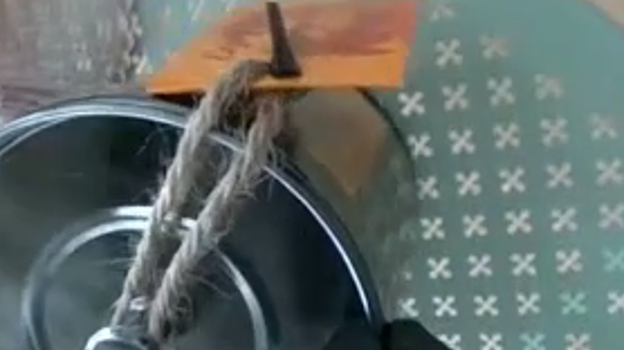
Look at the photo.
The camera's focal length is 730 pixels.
Okay, the surface at [557, 243] versus the surface at [59, 167]: which one's closer to the camera? The surface at [59, 167]
The surface at [54, 25] and the surface at [19, 288]: which one is nearer to the camera? The surface at [19, 288]
Now find how far the surface at [151, 142] is from the surface at [19, 288]. Use inches. ~1.4in
camera to the surface at [151, 142] distance pls
Use inches. ~4.5in
I need to know which is nearer the camera, the surface at [259, 144] or the surface at [34, 7]. The surface at [259, 144]
